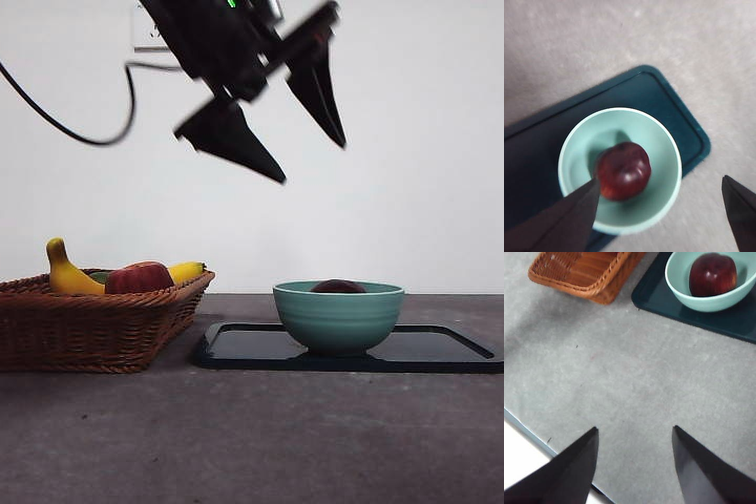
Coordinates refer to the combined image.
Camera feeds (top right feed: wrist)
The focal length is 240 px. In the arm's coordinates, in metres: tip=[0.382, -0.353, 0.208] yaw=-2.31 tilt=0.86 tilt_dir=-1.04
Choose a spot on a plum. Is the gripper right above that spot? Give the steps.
Plum: pixel (623, 170)
Where the gripper would land: (614, 216)
Offset right in the picture: about -0.003 m
Offset up in the picture: about 0.035 m
Picture right, in the arm's axes = (cos(yaw), sin(yaw)) = (cos(-2.31), sin(-2.31)) = (-0.674, -0.739)
Picture up, in the arm's axes = (-sin(yaw), cos(yaw)) = (0.739, -0.674)
Move = offset right * picture right + offset up * picture up = -0.003 * (-0.674, -0.739) + 0.035 * (0.739, -0.674) = (0.028, -0.021) m
Goal = tip + move = (0.382, -0.353) + (0.028, -0.021) = (0.410, -0.374) m
Distance to move = sqrt(0.028^2 + (-0.021)^2) = 0.035 m
Lined up (within 0.02 m)? 0.035 >= 0.02, so no
